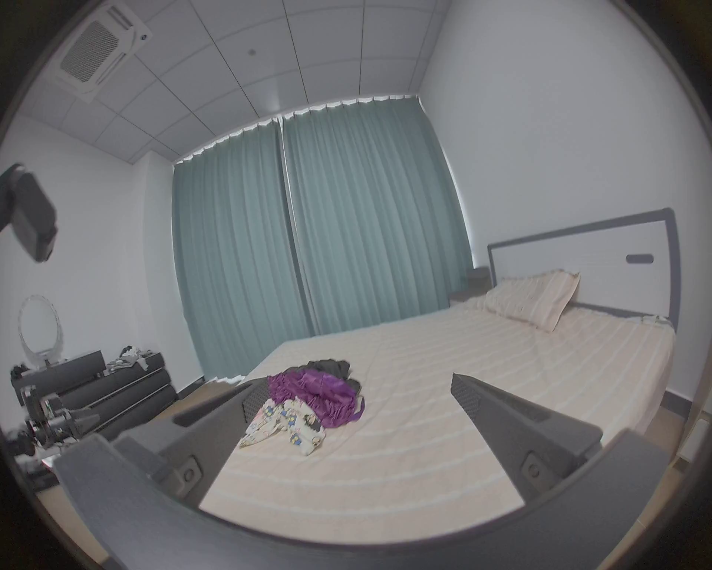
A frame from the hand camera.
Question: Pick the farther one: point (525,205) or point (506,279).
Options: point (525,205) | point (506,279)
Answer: point (506,279)

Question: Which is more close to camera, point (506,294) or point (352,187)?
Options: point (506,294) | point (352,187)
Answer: point (506,294)

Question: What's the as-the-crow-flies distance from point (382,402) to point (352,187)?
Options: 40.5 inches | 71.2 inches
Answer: 71.2 inches

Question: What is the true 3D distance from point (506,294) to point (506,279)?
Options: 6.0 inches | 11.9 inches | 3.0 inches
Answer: 11.9 inches

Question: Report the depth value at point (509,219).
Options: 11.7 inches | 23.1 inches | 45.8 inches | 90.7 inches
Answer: 45.8 inches

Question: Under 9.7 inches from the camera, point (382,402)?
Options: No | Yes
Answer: No

